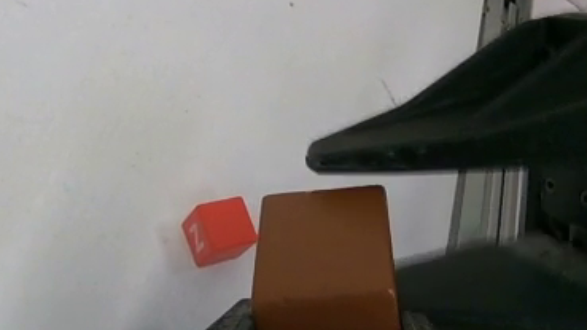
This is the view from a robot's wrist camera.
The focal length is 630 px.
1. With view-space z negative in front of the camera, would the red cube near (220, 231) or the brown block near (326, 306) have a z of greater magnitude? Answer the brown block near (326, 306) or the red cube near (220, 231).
The red cube.
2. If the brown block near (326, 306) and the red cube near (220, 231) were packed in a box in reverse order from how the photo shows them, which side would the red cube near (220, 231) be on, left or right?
Right.
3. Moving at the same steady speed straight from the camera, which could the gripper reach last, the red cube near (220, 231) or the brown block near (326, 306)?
The red cube.
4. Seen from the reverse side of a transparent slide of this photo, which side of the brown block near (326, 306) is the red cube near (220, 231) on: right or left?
Right.
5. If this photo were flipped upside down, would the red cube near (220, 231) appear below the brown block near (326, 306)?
Yes.
